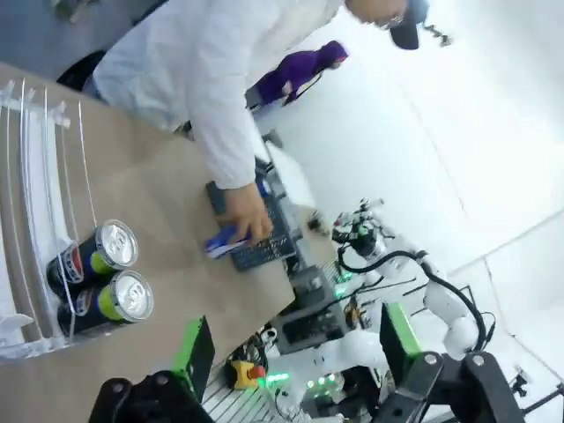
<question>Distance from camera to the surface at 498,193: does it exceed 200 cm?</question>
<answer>Yes</answer>
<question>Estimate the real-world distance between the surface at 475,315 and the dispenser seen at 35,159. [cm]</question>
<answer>112.4 cm</answer>
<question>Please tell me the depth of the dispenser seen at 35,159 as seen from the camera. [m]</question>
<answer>0.370 m</answer>
